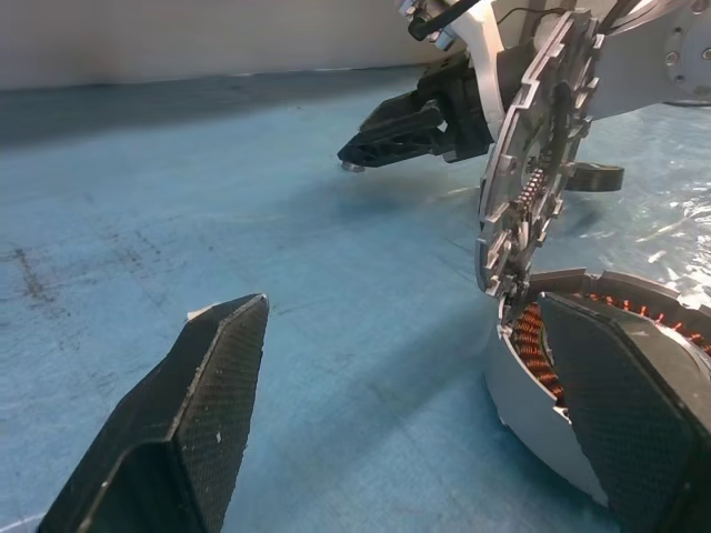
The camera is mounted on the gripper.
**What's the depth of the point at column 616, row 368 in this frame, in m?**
Its depth is about 0.074 meters.

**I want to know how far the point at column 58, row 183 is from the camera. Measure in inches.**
About 12.0 inches from the camera.

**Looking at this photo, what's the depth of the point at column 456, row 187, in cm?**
33.8 centimeters.

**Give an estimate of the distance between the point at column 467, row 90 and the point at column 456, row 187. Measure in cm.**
roughly 8.9 centimeters

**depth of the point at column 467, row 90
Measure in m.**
Roughly 0.261 meters from the viewpoint.

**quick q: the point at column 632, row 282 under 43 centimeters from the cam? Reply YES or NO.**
YES

